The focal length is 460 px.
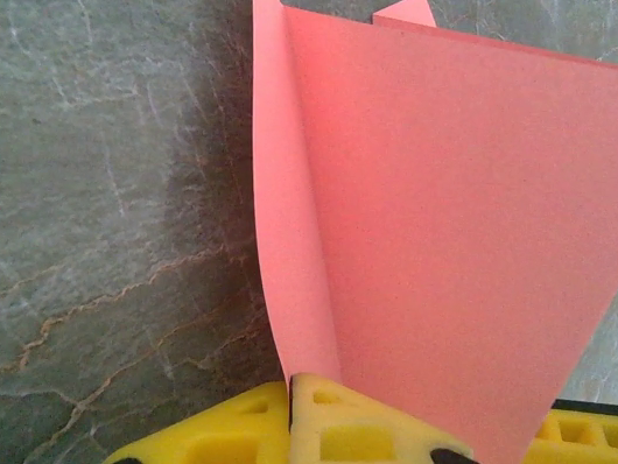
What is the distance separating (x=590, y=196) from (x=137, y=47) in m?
0.091

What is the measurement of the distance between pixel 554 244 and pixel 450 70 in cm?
4.1

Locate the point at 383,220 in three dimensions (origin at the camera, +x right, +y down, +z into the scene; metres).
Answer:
(0.017, -0.002, 0.104)

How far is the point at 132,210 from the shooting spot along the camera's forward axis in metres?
0.082

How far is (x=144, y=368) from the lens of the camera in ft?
0.282

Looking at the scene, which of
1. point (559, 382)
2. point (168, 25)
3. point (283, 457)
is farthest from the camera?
point (559, 382)

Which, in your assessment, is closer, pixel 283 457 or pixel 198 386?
pixel 283 457

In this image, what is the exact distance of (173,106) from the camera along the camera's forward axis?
86 mm

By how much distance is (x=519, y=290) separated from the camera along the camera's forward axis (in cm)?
9.9

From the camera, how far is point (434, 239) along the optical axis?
101 millimetres

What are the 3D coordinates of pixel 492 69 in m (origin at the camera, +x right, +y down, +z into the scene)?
(0.036, -0.032, 0.091)

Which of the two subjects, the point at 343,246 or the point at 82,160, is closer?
the point at 82,160

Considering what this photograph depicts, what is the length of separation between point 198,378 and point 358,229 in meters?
0.048

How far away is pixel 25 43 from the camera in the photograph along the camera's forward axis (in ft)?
0.223

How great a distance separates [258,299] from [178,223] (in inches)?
1.04

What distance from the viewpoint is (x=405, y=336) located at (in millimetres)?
107

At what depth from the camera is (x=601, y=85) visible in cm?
8.7

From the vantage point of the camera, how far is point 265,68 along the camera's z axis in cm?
9.6

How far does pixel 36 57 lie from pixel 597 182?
4.03 inches

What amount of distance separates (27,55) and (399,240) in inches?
3.08

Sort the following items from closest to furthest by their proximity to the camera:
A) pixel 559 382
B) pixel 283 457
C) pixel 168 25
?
pixel 283 457 < pixel 168 25 < pixel 559 382

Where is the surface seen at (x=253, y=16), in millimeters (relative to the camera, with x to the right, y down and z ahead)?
(-12, -45, 94)
